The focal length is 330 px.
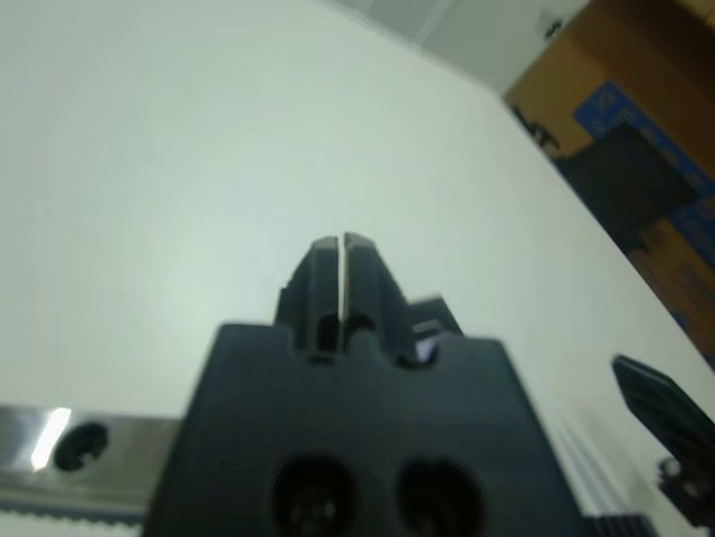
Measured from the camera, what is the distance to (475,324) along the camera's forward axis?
0.867 ft

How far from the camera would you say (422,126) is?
1.302 feet

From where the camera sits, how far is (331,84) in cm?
32.5

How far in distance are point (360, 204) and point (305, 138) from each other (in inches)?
2.70

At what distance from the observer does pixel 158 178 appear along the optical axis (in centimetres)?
17.6

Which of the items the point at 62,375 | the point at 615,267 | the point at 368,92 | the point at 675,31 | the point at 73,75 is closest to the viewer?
the point at 62,375

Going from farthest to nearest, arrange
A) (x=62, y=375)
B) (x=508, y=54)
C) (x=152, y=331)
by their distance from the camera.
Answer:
(x=508, y=54)
(x=152, y=331)
(x=62, y=375)

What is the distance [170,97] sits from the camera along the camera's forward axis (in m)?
0.21

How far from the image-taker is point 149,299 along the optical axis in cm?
14.6

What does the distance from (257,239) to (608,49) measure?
255.7cm

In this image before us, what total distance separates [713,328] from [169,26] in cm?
249.7

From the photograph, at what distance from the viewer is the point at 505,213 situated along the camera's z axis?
0.41m

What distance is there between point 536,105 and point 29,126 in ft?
8.71

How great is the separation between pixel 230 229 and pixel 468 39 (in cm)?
260.8

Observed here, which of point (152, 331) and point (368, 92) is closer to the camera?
point (152, 331)

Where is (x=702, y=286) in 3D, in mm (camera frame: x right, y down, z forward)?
(1812, 82, 1590)

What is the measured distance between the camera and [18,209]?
133mm

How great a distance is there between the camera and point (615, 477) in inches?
10.49

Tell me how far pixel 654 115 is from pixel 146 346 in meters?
2.49

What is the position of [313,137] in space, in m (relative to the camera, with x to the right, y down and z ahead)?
(-0.023, -0.109, 0.269)

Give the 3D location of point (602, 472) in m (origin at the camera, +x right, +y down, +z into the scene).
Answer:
(0.212, 0.163, 0.260)

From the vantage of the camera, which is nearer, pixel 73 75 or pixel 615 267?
pixel 73 75

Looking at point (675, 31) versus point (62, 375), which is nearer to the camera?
point (62, 375)
